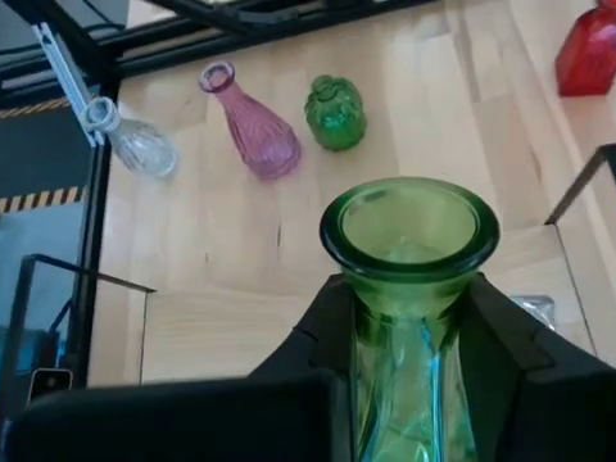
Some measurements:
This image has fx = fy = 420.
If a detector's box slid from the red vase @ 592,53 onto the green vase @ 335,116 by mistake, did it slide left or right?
Left.
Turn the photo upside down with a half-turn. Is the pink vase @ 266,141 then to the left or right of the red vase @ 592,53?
Right.
